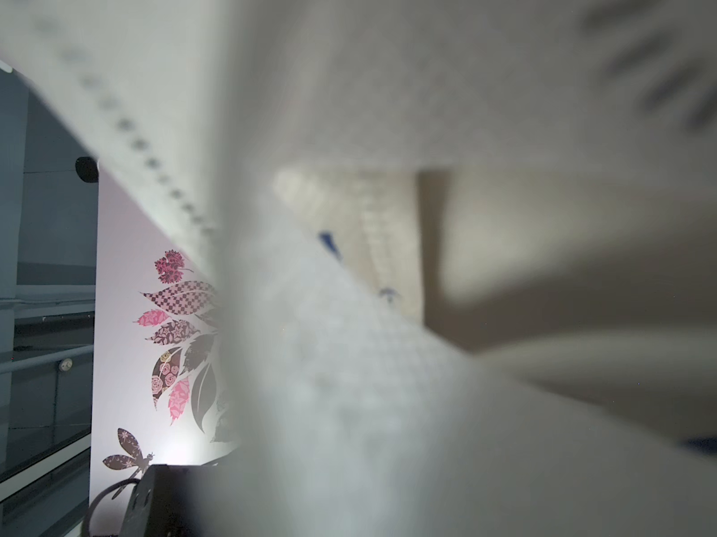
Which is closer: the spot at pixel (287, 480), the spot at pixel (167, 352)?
It's the spot at pixel (287, 480).
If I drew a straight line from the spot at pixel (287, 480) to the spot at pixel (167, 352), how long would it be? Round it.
Looks like 90 centimeters.
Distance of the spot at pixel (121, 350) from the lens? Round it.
80 centimeters.
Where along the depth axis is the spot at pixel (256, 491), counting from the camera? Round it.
The camera is 10 centimeters from the spot at pixel (256, 491).
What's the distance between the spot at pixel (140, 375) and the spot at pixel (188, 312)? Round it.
Close to 19 centimeters.
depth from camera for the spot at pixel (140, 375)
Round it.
I'd say 80 centimeters.
